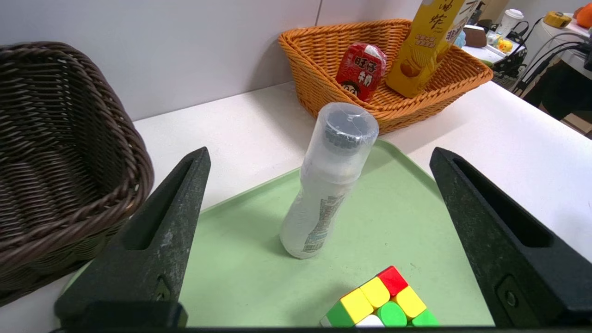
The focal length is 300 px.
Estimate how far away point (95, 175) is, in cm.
28.4
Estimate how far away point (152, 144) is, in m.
0.340
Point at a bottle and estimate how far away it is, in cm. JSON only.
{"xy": [324, 194], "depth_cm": 20.4}
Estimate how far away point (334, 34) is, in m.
0.448
